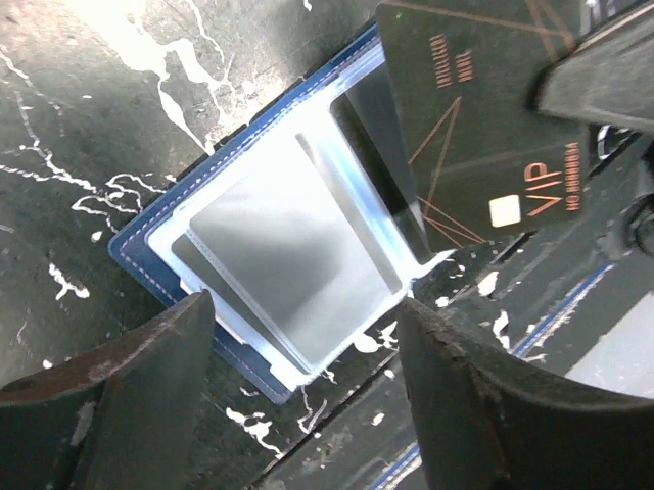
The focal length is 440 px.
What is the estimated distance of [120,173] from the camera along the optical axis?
0.141 meters

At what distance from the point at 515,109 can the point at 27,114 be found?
0.144 m

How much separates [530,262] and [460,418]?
0.621ft

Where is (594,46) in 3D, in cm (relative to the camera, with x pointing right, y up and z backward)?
(7.1, 5.3, -11.9)

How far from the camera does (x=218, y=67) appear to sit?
0.145 m

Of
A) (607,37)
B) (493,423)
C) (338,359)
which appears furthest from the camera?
(338,359)

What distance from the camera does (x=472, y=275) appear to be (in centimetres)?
23.2

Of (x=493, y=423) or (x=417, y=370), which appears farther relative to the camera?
(x=417, y=370)

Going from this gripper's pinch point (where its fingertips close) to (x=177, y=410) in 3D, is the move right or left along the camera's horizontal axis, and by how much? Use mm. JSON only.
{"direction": "left", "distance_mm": 29}

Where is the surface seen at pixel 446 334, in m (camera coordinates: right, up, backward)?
(0.028, -0.021, -0.107)

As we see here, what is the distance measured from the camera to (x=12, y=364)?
5.71 inches

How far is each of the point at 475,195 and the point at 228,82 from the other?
91 mm

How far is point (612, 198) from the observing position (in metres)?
0.266

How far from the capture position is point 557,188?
0.475ft

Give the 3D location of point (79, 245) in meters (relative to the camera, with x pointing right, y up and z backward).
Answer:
(-0.082, 0.000, -0.143)

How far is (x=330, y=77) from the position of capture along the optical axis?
156 mm

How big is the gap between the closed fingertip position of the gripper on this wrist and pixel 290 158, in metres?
0.050

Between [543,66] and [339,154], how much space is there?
0.070m

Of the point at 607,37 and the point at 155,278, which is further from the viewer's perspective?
the point at 155,278

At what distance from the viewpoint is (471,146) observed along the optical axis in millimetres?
139

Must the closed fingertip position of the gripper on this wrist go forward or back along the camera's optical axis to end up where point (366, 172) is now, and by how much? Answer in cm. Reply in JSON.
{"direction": "forward", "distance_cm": 2.2}

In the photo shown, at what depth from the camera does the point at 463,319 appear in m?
0.244

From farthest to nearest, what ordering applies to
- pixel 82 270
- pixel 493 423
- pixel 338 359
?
pixel 338 359, pixel 82 270, pixel 493 423

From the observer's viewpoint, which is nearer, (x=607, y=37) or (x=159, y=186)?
(x=607, y=37)

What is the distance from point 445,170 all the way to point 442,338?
62 millimetres

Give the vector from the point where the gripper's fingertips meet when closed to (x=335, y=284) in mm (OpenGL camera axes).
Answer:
(12, 3, -33)

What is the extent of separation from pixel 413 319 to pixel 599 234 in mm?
205
